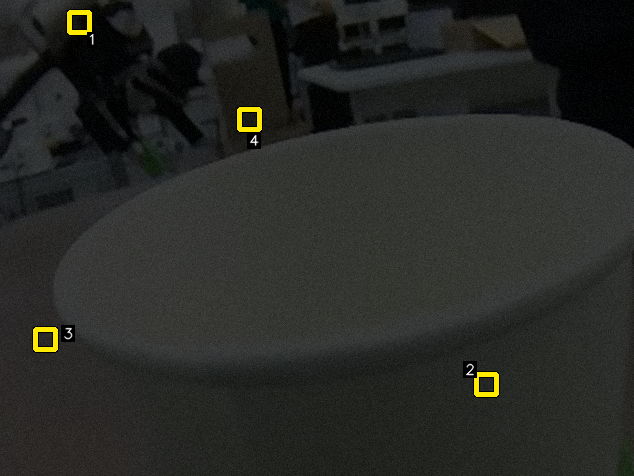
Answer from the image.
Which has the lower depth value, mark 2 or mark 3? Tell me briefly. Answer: The nearer one is mark 2.
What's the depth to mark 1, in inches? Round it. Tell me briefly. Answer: That's 26 in.
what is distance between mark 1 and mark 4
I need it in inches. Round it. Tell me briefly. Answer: Straight line: 10 in.
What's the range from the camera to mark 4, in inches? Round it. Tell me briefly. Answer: Mark 4 sits about 33 in away.
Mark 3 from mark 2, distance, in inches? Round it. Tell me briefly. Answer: The distance is about 23 in.
